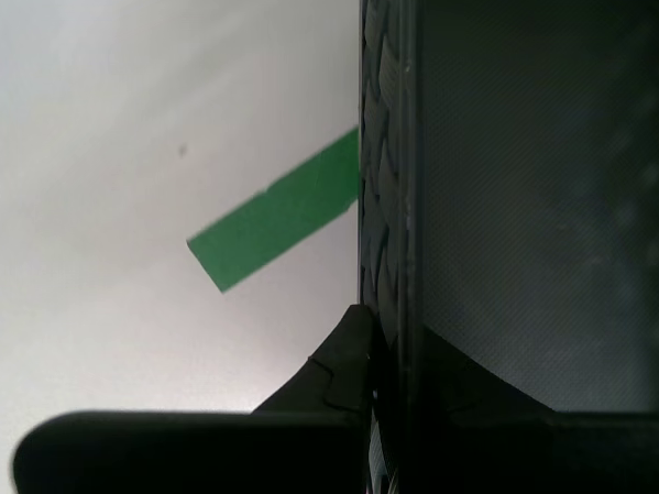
<question>What's the z-distance of the point at (273,143) from the camera?</question>
<answer>About 17.6 cm</answer>
<question>What's the z-distance of the point at (278,154) from the camera?</question>
<answer>About 17.7 cm</answer>
<question>What's the z-distance of the point at (246,185) from the camera?</question>
<answer>About 17.9 cm</answer>
<question>What's the z-distance of the point at (337,296) from the camera?</question>
<answer>About 18.8 cm</answer>
